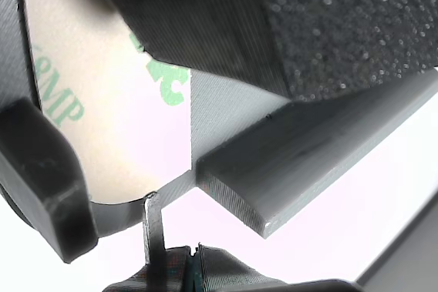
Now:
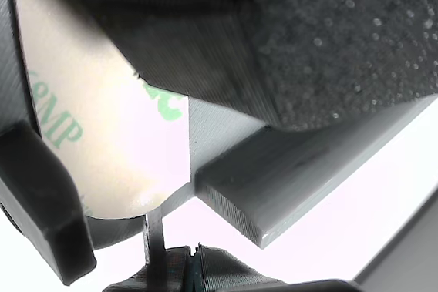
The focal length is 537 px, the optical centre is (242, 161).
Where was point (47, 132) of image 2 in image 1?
[48, 109]
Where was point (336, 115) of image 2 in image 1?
[344, 86]
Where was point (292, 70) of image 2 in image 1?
[301, 32]
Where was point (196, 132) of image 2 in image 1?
[198, 119]
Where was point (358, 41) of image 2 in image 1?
[367, 2]
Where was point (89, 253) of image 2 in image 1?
[90, 228]
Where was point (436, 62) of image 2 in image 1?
out of view
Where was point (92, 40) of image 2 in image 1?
[96, 17]
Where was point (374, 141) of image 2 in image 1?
[375, 132]
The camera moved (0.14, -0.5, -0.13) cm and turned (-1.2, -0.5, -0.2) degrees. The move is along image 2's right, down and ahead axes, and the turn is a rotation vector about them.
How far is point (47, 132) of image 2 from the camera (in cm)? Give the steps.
Match in image 1: (48, 109)
Lens distortion: too large to triangulate
Depth by eye ≈ 7.7 cm
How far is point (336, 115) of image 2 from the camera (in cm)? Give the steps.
Match in image 1: (344, 86)
Lens distortion: small
Without the rotation = (344, 86) rotated by (1.2, 0.5, 0.2) degrees = (349, 75)
Disparity in y = 75 - 115 = -40 px
Pixels from centre = 75 - 161 = -86 px
Depth = (focal length · move down - pixels from centre · move ahead) / disparity = (537 · (-0.5) - (-86) · (-0.13)) / (-40) = (-268.5 - 11.18) / (-40) = -279.68 / (-40) = 7.0 cm
